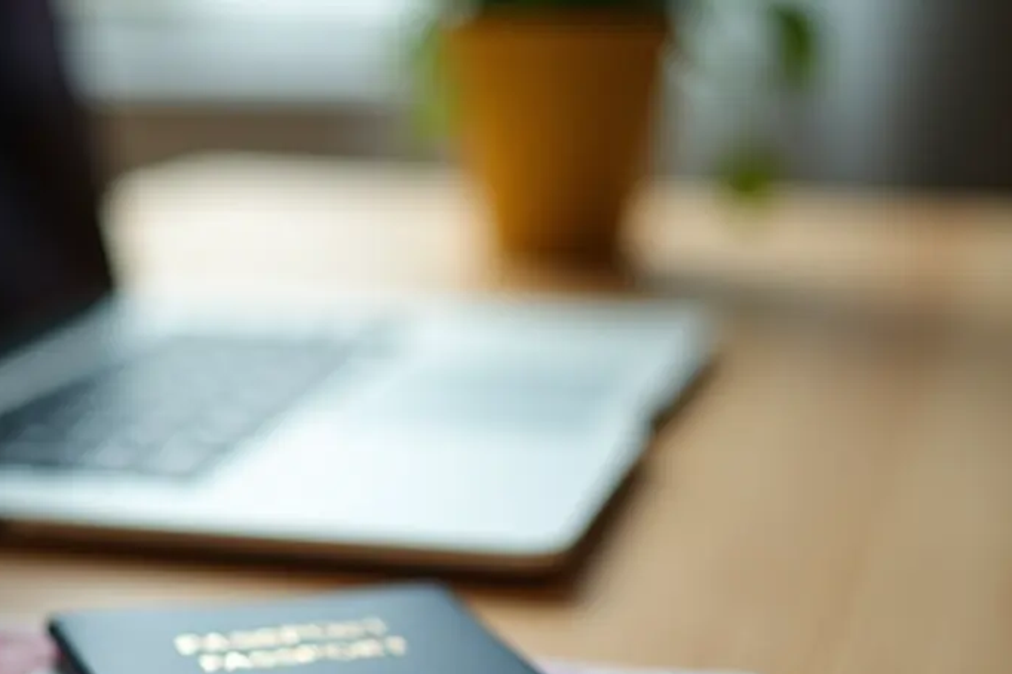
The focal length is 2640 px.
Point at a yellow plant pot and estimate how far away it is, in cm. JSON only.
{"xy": [557, 122], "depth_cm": 94.7}
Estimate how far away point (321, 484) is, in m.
0.622
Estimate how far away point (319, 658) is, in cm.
50.1
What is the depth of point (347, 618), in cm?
52.3
